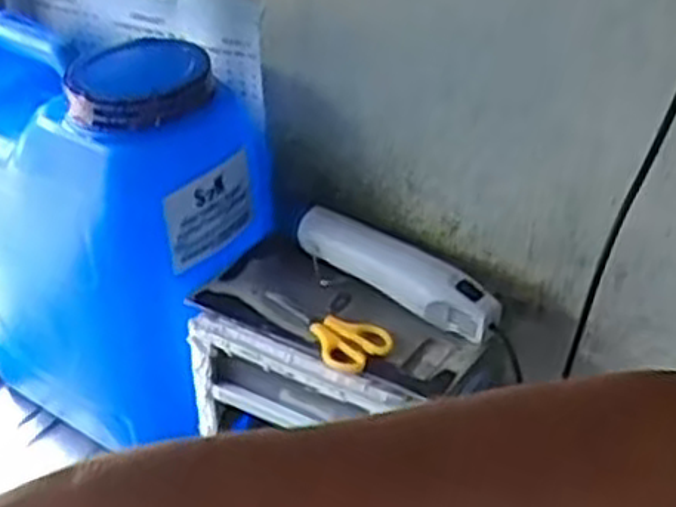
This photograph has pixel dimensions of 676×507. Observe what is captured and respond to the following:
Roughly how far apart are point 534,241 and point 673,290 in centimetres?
11.3

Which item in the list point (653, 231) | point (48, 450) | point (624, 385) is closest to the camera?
point (624, 385)

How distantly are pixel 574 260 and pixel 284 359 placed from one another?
0.241m

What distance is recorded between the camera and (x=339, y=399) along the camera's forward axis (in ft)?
2.565

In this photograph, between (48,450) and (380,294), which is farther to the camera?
(48,450)

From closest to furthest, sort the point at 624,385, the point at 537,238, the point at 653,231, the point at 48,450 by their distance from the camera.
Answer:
the point at 624,385, the point at 653,231, the point at 537,238, the point at 48,450

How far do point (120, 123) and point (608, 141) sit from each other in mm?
382

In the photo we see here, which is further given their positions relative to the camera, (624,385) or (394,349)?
(394,349)

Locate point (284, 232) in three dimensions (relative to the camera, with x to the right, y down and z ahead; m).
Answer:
(-0.050, -0.019, 0.959)

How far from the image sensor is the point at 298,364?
0.801 m

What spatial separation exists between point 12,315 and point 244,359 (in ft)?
1.056

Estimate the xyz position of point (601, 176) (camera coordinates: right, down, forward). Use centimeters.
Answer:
(20.0, -5.8, 77.8)

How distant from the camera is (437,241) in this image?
2.866 feet

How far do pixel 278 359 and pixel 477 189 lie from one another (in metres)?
0.214

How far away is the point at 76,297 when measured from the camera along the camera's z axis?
3.100ft

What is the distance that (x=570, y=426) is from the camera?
33.1 centimetres

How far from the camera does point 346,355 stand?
0.792 m

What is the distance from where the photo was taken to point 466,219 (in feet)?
2.773

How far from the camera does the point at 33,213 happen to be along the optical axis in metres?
0.914

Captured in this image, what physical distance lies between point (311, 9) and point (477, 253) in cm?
24.4

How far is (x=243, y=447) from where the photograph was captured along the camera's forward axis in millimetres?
308

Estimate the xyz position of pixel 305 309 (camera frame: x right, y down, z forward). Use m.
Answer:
(-0.028, 0.049, 0.872)
